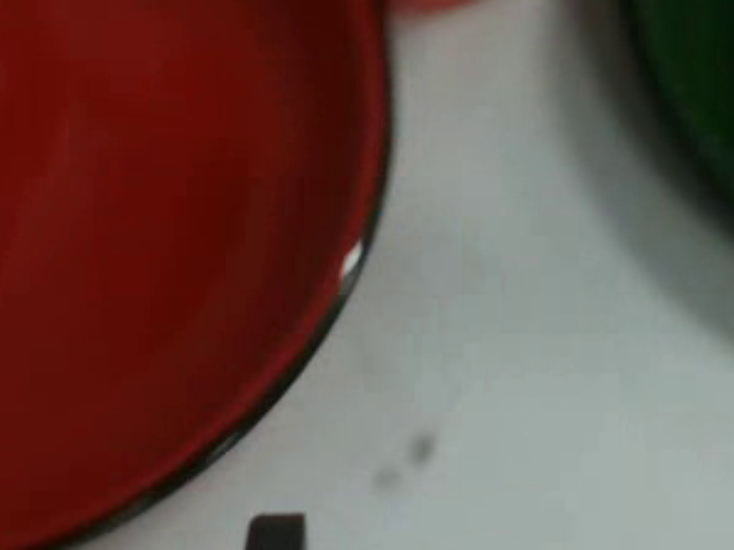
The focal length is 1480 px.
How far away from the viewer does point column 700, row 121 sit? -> 38.0 cm
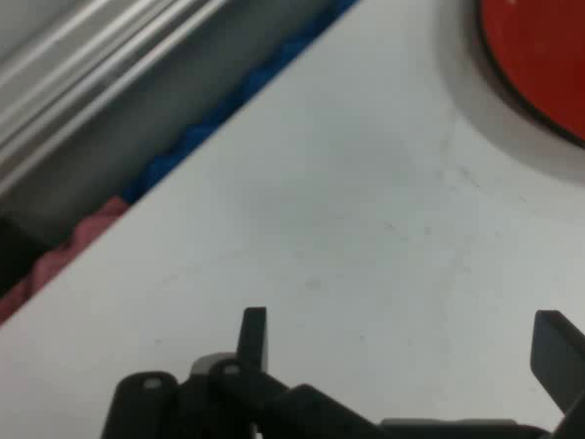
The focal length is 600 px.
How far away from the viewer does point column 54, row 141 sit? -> 44.1 cm
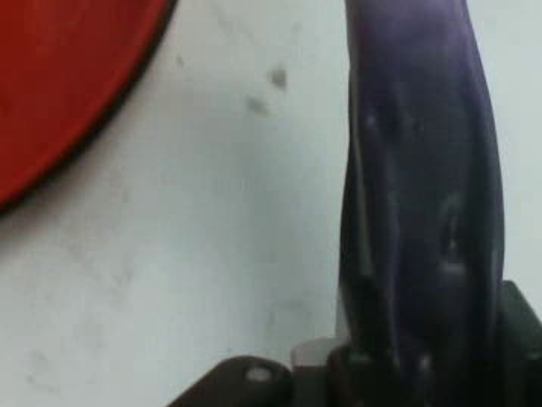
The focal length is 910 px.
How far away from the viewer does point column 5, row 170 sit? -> 28.6 cm
